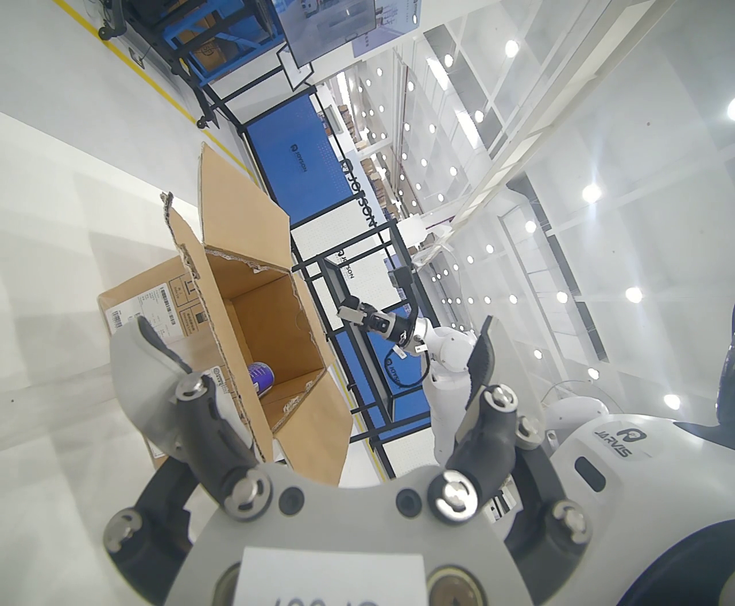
Query: Point (183,328) closer than 9 in to the lens?
Result: no
Query: What's the depth of point (298,286) in this frame?
Result: 25.0 in
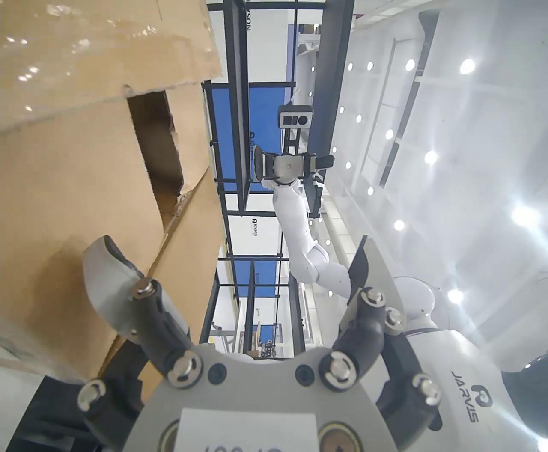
Query: Point (264,202) closer than 90 in to the lens?
Result: no
Query: What's the depth of point (428,68) in this frame?
Result: 137.1 in
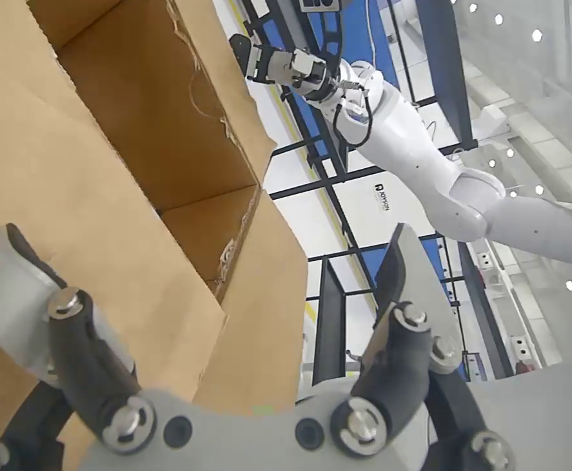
Query: Point (395,211) closer than 100 in to the lens?
Result: no
Query: What's the depth of point (276,219) in this frame?
Result: 13.8 in
